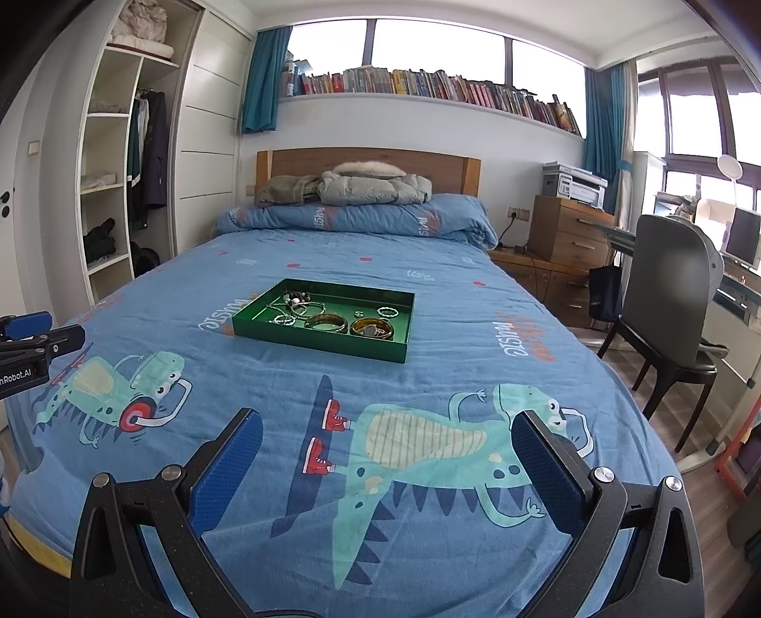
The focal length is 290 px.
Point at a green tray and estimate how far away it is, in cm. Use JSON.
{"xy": [267, 328], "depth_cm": 44.7}
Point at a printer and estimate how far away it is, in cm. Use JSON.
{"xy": [576, 183], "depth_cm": 147.1}
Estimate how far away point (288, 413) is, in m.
0.324
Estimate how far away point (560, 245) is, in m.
1.573
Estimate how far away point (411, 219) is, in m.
1.446
